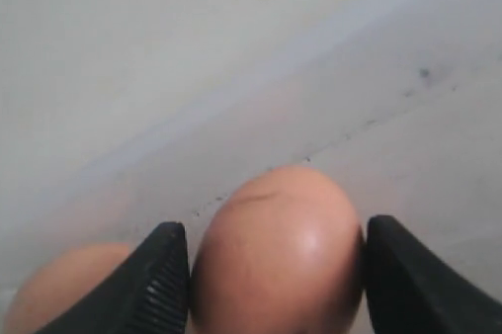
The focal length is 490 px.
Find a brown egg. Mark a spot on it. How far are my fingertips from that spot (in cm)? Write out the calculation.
Where the fingertips would meet: pixel (275, 257), depth ~ 12.0 cm
Brown egg: pixel (276, 277), depth ~ 10.7 cm
Forward = object depth - fingertip depth = 10.7 - 12.0 = -1.3 cm
Right of the fingertips ~ 0.0 cm
Down from the fingertips ~ 0.1 cm
Distance = sqrt(forward**2 + right**2 + down**2) = sqrt((-1.3)**2 + 0.0**2 + 0.1**2) = 1.3 cm
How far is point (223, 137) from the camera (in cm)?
17.6
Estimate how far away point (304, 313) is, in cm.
10.6
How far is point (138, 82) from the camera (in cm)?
20.1
